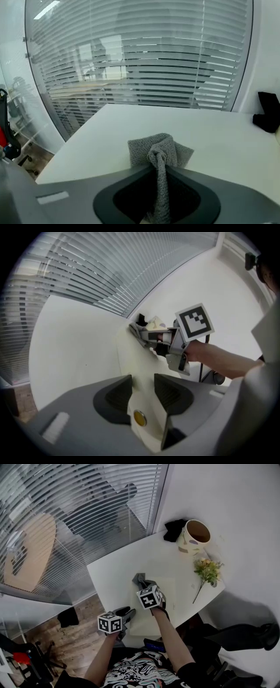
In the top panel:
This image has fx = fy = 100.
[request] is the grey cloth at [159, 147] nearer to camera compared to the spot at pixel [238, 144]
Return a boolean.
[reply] True
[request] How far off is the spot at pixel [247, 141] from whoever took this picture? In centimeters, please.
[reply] Roughly 16 centimeters from the viewpoint.
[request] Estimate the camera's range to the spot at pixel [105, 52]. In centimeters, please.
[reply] Its depth is about 35 centimeters.
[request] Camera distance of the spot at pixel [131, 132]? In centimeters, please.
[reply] Roughly 26 centimeters from the viewpoint.
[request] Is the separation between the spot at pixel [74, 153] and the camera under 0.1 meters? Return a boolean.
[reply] False
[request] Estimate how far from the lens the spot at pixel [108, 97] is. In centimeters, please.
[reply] Estimated at 46 centimeters.
